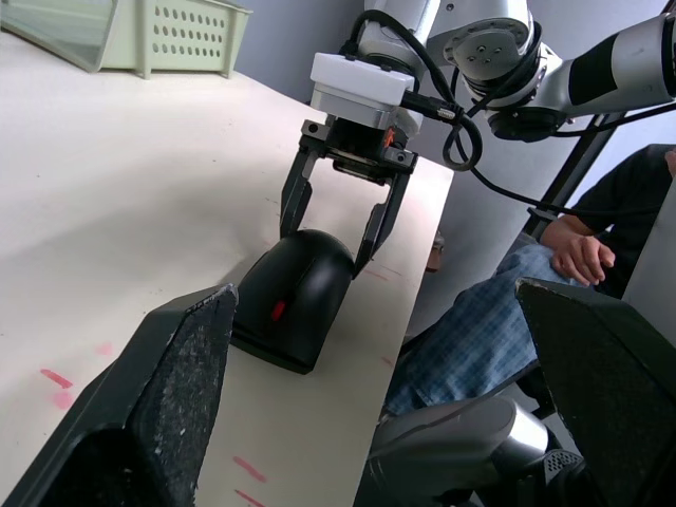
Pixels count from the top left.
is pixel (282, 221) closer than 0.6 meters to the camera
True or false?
True
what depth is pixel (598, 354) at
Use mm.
It's 72 millimeters away.
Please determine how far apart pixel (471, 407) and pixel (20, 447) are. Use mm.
Just about 405 millimeters.
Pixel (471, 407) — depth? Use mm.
The depth is 444 millimeters.
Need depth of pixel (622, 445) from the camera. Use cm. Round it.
The depth is 7 centimeters.
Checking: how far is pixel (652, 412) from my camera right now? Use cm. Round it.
Depth: 6 centimeters.
